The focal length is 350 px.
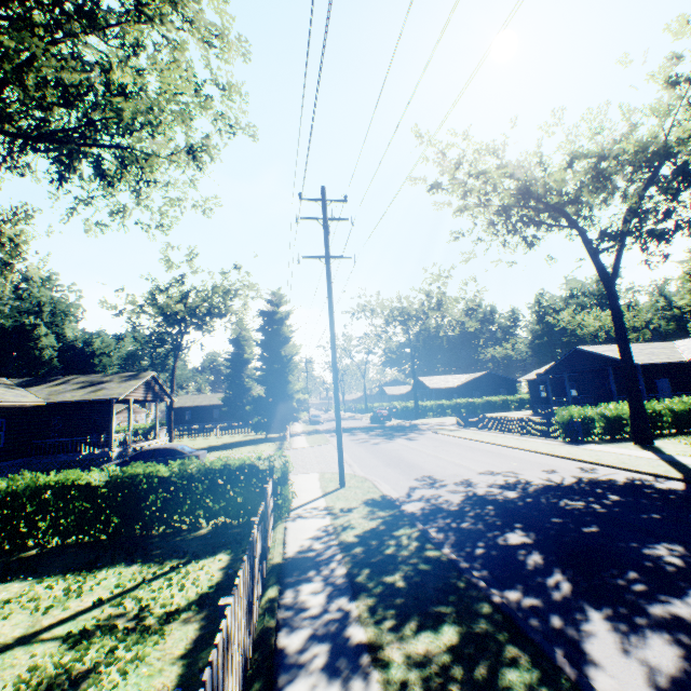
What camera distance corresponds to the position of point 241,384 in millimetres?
61906

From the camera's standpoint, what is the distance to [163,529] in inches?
350

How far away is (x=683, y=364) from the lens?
92.4 feet

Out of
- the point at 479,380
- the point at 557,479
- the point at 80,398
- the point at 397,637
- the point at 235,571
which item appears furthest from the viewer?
the point at 479,380

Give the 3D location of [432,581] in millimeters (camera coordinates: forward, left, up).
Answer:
(5715, -1438, -3902)

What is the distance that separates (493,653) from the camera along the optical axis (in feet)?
13.3

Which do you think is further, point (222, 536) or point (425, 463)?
point (425, 463)

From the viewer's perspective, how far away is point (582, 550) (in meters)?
6.65

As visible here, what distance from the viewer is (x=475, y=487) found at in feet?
38.0

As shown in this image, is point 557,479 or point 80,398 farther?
point 80,398

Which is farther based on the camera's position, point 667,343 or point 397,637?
point 667,343

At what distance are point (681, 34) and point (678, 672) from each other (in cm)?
2241

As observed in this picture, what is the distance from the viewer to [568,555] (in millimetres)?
6484

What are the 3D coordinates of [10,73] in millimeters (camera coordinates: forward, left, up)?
(9281, 9006, 7294)

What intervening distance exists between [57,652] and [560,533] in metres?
8.97

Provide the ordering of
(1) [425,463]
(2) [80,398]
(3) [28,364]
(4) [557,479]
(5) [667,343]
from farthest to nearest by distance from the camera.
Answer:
1. (3) [28,364]
2. (5) [667,343]
3. (2) [80,398]
4. (1) [425,463]
5. (4) [557,479]

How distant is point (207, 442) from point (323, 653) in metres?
35.7

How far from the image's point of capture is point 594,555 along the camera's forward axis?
6406 millimetres

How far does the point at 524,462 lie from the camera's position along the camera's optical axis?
1502 cm

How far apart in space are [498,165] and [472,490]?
18662 mm

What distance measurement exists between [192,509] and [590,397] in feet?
136

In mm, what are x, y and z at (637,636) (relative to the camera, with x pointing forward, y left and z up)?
(4309, -3642, -3629)

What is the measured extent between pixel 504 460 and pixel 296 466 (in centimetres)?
1004
